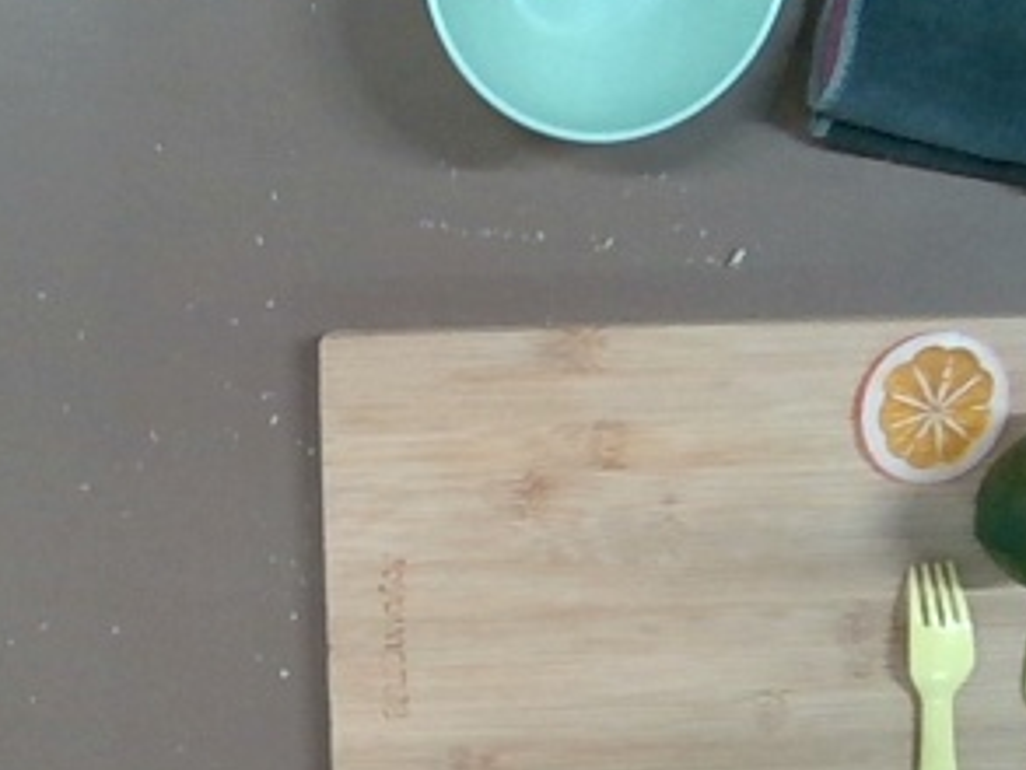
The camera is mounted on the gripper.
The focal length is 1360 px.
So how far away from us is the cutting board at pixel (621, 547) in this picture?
Roughly 53.0 cm.
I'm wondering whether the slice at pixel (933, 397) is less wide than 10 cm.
Yes.
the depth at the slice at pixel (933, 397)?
50.9 cm.
